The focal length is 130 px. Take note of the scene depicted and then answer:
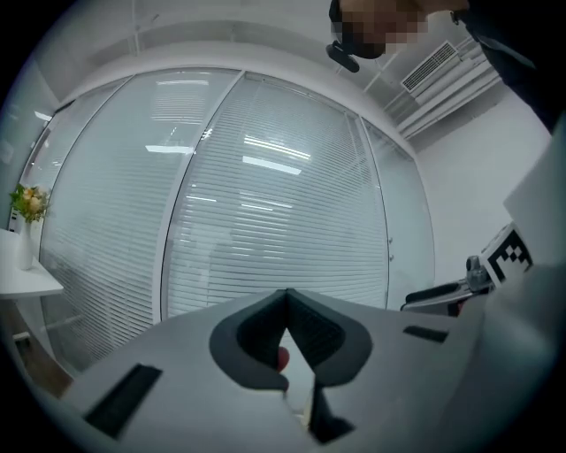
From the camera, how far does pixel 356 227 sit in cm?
57.2

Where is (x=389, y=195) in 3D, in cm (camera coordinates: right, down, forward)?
(67.9, -20.2, 71.6)

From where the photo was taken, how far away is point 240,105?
0.48 metres

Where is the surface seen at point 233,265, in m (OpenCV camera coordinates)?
(-0.155, 0.121, 0.384)

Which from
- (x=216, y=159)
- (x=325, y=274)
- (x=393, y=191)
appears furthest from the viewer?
(x=393, y=191)

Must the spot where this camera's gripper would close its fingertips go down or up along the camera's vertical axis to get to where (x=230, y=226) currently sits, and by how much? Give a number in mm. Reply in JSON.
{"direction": "up", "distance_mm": 55}

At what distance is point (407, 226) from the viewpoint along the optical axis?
2.465ft

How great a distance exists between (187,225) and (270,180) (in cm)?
31.4

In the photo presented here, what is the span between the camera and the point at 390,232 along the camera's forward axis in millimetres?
652

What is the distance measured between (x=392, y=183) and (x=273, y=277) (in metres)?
0.98

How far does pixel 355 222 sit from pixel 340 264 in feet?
0.69

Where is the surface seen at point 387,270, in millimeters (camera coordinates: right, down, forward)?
(569, 241, 605)

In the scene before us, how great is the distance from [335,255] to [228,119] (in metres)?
0.72

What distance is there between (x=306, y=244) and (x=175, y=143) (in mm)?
612

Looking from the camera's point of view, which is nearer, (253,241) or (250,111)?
(253,241)

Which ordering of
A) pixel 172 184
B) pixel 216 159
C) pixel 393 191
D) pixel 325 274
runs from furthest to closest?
pixel 393 191
pixel 325 274
pixel 216 159
pixel 172 184

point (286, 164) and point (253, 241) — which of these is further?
point (286, 164)

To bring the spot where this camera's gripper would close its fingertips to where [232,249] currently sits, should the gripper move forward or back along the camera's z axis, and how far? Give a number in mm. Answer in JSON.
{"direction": "forward", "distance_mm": 281}

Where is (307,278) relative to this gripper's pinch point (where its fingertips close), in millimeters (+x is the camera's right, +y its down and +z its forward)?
(76, 133, 347)

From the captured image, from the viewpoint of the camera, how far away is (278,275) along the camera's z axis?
0.42 m

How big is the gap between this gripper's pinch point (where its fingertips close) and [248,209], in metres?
0.36

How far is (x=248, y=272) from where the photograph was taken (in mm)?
395

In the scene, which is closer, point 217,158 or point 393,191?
point 217,158

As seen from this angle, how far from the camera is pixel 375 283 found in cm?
56.8

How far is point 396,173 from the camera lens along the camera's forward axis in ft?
2.70

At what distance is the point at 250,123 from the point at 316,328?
670 millimetres

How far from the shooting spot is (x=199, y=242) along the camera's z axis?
0.36 meters
